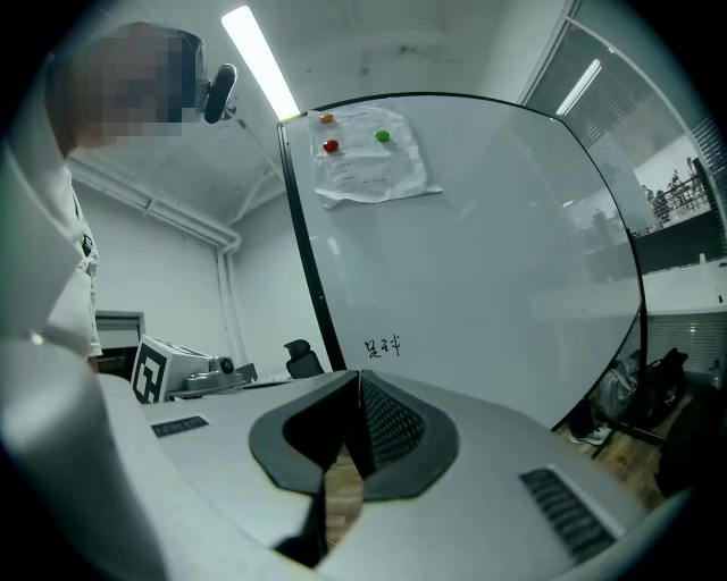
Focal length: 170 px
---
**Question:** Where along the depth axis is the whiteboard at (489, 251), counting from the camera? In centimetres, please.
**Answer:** 24.3 centimeters

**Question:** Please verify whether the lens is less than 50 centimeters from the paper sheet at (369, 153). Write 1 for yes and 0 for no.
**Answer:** 1

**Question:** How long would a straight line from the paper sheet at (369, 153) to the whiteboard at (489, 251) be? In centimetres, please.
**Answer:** 27.4 centimeters

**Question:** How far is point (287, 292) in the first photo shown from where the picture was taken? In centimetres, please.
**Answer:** 220.9 centimeters

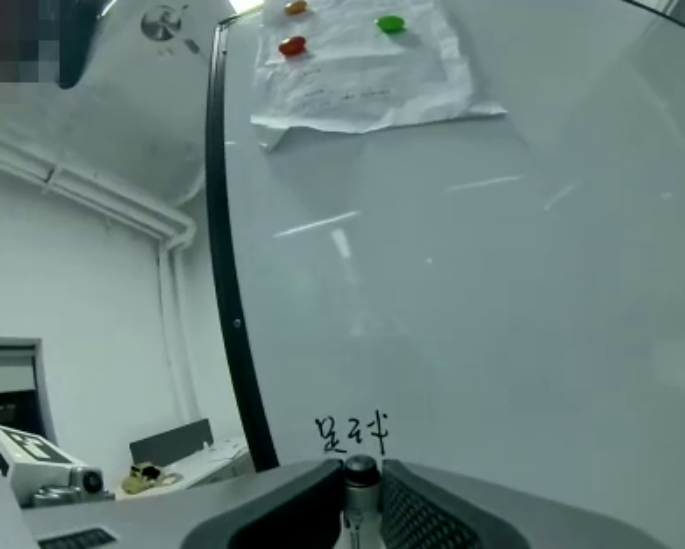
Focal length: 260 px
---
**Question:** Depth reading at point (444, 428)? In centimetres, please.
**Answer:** 14.1 centimeters

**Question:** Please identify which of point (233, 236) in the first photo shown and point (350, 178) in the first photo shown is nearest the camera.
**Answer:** point (350, 178) in the first photo shown

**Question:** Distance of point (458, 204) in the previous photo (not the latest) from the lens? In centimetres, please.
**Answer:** 25.5 centimeters

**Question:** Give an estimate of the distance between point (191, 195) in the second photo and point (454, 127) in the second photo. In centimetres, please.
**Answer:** 283.4 centimeters

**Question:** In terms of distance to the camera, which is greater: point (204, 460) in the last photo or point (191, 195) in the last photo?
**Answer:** point (191, 195) in the last photo

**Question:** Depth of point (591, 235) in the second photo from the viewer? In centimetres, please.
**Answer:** 15.1 centimeters

